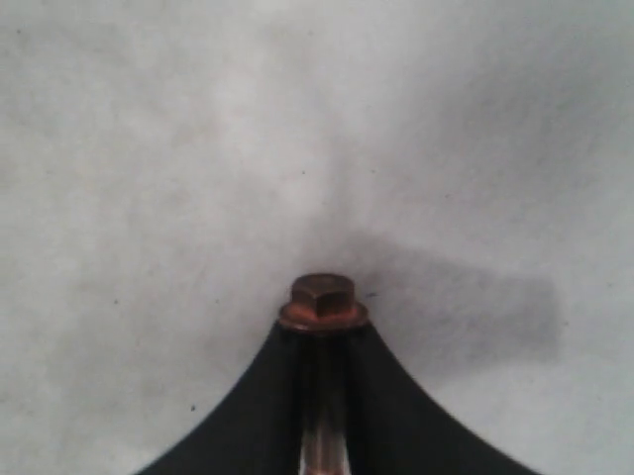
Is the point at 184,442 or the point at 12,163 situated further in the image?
the point at 12,163

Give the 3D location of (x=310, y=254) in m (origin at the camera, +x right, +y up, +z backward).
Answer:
(-0.002, -0.010, -0.125)

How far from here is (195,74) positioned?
12.0 centimetres

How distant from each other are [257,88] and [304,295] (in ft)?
0.170

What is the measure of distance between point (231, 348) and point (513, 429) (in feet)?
0.255

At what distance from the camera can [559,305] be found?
0.128 meters

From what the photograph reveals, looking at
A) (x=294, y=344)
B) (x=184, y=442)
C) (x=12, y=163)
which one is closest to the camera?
(x=184, y=442)

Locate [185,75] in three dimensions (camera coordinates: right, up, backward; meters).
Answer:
(-0.032, 0.034, -0.119)

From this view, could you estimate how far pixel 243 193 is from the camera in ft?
0.402

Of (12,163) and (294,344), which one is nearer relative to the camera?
(294,344)

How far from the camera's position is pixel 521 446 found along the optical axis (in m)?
0.131

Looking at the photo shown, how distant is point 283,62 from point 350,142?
0.083 feet

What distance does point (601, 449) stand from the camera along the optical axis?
132mm

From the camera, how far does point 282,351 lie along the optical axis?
9.6 cm

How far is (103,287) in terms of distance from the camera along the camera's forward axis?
0.404 feet

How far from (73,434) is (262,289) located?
6.1cm

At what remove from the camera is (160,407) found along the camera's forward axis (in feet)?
0.415
